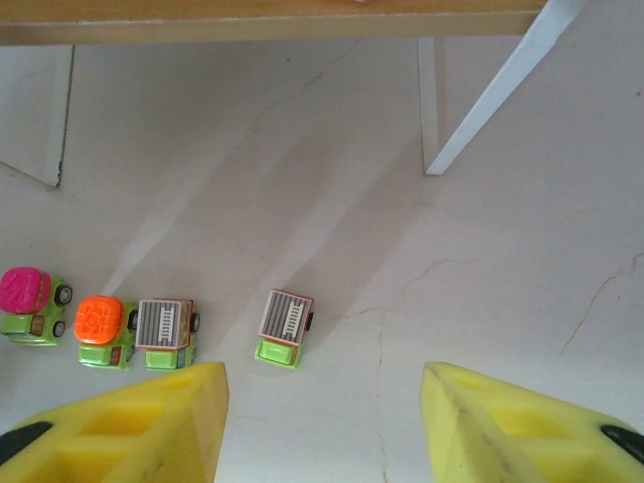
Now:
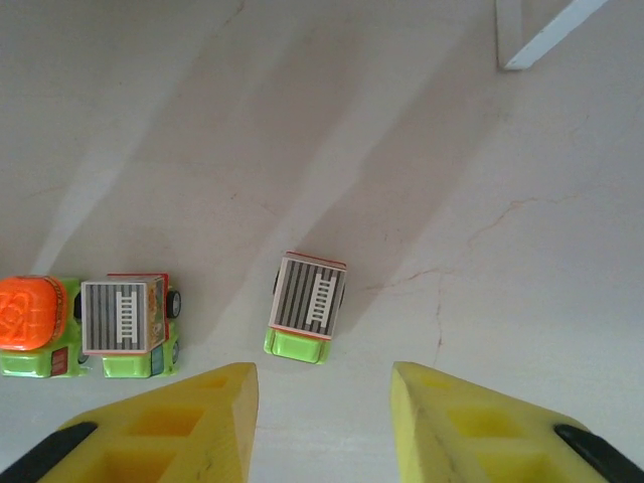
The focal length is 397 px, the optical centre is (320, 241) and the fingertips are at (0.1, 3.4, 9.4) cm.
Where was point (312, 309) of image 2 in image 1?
[286, 325]
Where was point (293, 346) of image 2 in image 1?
[273, 350]
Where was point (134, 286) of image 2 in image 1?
[173, 304]
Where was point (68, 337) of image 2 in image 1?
[122, 340]
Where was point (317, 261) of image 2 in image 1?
[293, 294]
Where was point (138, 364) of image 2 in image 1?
[169, 358]
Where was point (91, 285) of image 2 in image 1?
[145, 302]
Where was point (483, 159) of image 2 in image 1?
[412, 233]
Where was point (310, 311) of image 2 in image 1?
[285, 326]
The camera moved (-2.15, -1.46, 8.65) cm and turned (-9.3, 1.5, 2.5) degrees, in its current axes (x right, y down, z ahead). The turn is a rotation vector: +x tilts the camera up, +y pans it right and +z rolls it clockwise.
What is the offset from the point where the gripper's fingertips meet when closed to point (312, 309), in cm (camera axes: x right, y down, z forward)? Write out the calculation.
In image 1: (286, 325)
Lens distortion: small
Corrected for the turn = (286, 325) rotated by (9.3, -1.5, -2.5) degrees = (279, 261)
Disparity in y = 261 - 309 = -48 px
Pixels from centre = 261 - 241 = 20 px
Depth = (focal length · move down - pixels from centre · move ahead) / disparity = (397 · (-1.46) - 20 · 8.65) / (-48) = (-579.62 - 173) / (-48) = -752.62 / (-48) = 15.7 cm
Right of the camera = (x - centre x) · depth / focal length = (312 - 320) · 15.7 / 397 = -0.3 cm
Down from the camera = (y - centre y) · depth / focal length = (309 - 241) · 15.7 / 397 = 2.7 cm
From the fingertips = (right, down, depth) - fingertips = (-0.3, 2.7, 15.7) - (0.1, 3.4, 9.4) = (-0.4, -0.7, 6.3) cm
Is that point where the fingertips would close? no
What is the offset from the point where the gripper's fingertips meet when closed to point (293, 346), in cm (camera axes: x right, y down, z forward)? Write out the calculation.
In image 1: (273, 350)
Lens distortion: small
Corrected for the turn = (273, 350) rotated by (9.3, -1.5, -2.5) degrees = (267, 285)
Disparity in y = 285 - 346 = -61 px
Pixels from centre = 285 - 241 = 44 px
Depth = (focal length · move down - pixels from centre · move ahead) / disparity = (397 · (-1.46) - 44 · 8.65) / (-61) = (-579.62 - 380.6) / (-61) = -960.22 / (-61) = 15.7 cm
Right of the camera = (x - centre x) · depth / focal length = (293 - 320) · 15.7 / 397 = -1.1 cm
Down from the camera = (y - centre y) · depth / focal length = (346 - 241) · 15.7 / 397 = 4.2 cm
From the fingertips = (right, down, depth) - fingertips = (-1.1, 4.2, 15.7) - (0.1, 3.4, 9.4) = (-1.2, 0.8, 6.3) cm
Is that point where the fingertips would close? no
